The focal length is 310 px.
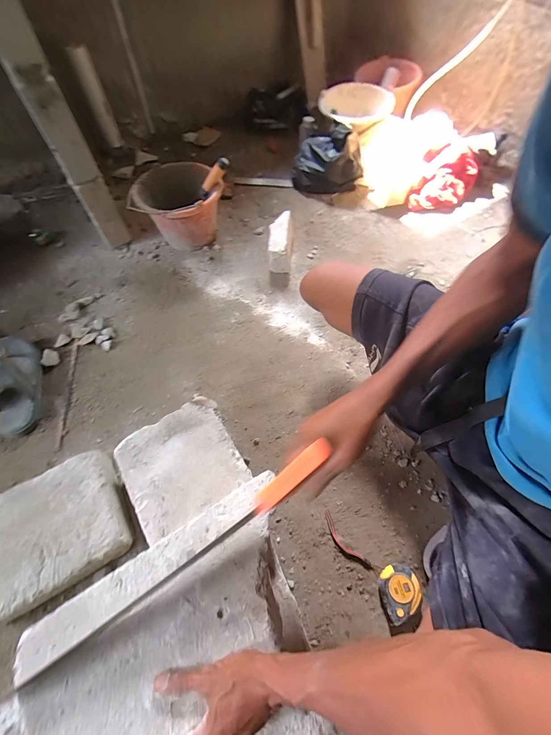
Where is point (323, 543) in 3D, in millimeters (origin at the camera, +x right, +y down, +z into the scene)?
(88, 327, 576)

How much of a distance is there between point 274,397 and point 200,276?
0.458m

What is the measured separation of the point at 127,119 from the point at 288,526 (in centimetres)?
166.5

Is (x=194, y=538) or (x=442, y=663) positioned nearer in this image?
(x=442, y=663)

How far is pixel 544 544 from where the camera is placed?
1.060 feet

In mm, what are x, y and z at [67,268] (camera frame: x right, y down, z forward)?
(-660, -315, 981)

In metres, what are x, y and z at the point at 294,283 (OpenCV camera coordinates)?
(0.055, -0.248, 0.917)

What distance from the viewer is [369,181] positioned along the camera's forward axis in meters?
1.093

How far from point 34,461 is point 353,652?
72.2cm

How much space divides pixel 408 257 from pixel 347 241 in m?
0.196

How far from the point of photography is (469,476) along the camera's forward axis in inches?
16.18

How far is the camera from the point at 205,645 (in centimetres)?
38.9

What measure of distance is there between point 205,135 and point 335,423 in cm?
148.8

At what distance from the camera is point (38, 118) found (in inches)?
28.16

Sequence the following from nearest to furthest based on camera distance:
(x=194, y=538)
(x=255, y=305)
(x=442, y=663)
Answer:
(x=442, y=663) < (x=194, y=538) < (x=255, y=305)

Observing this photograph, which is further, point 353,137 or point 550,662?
point 353,137

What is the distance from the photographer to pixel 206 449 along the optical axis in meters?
0.587

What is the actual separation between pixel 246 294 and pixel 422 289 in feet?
1.676

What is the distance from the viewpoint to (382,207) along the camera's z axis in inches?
42.05

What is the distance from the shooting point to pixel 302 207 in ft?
3.544

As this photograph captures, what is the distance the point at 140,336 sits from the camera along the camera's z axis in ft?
2.735

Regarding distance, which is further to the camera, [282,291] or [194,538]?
[282,291]

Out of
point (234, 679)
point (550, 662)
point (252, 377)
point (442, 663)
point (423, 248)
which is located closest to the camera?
point (550, 662)
